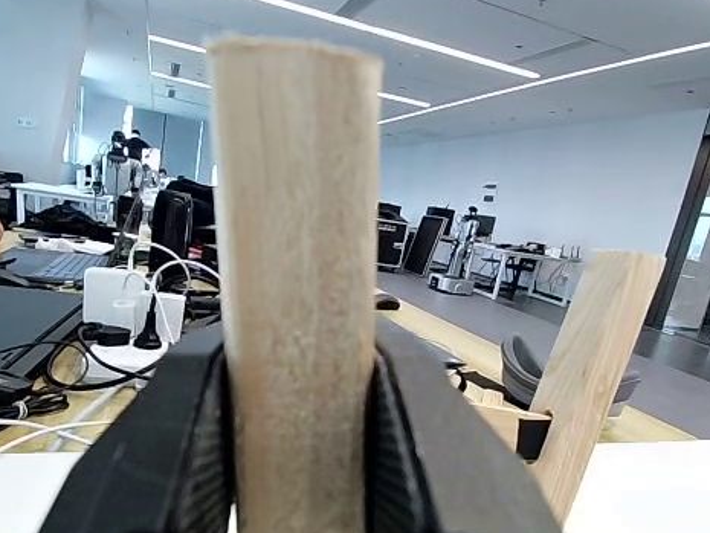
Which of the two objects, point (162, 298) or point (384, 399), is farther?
point (162, 298)

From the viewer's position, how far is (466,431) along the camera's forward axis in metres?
0.063

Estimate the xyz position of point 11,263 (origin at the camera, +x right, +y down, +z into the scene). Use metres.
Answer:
(-0.723, -0.009, 0.911)

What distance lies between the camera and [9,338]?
0.494 meters

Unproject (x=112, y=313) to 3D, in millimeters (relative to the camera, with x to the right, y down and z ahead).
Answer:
(-313, 60, 563)

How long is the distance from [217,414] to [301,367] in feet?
0.049

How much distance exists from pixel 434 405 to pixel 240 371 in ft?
0.097

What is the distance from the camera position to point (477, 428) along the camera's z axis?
63 millimetres

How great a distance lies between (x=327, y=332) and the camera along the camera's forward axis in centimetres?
6.8

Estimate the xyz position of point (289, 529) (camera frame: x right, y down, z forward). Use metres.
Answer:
(-0.011, 0.044, 0.073)

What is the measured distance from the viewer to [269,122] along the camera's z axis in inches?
2.53

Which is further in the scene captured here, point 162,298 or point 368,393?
point 162,298

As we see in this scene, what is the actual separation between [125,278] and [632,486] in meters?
0.621

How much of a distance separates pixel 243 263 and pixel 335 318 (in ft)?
0.052

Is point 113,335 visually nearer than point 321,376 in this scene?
No

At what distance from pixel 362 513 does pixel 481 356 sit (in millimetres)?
886

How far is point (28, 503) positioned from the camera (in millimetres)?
272

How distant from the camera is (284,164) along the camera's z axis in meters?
0.065

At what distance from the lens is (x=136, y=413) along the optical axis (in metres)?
0.061

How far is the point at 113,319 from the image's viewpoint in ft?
1.841

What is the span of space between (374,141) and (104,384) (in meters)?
0.488
